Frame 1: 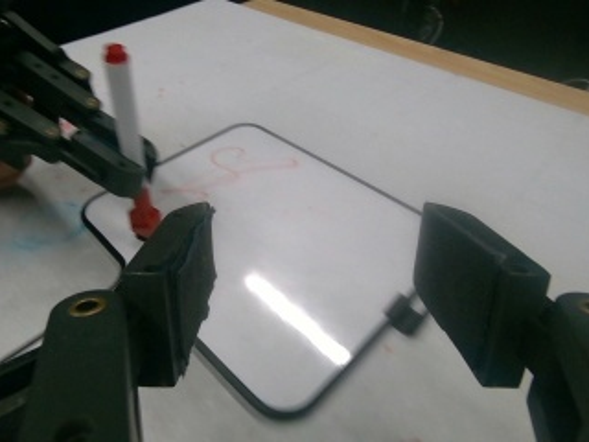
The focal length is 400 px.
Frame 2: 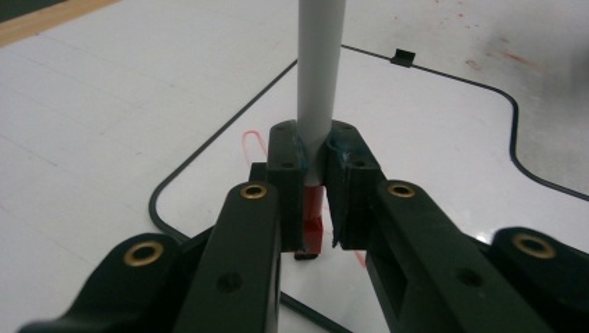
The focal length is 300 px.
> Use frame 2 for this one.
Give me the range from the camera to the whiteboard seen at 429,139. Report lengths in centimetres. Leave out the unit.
18.4
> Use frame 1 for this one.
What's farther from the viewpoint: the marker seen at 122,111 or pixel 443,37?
pixel 443,37
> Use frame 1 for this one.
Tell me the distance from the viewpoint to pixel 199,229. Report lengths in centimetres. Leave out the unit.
8.9
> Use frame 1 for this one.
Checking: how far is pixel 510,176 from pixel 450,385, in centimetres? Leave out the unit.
18.1
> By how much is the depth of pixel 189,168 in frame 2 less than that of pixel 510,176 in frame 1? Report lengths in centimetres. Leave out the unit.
13.8
